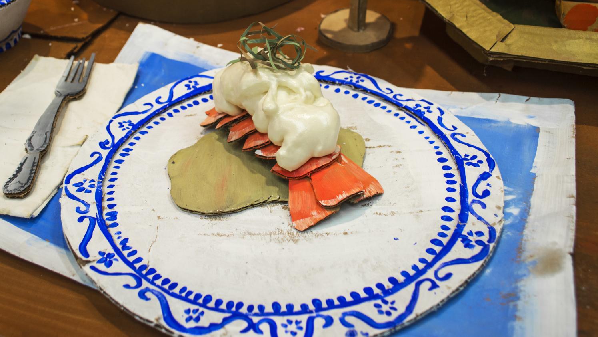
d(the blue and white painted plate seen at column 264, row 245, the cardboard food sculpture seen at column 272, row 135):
2.9 inches
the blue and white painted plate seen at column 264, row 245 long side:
11.2 inches
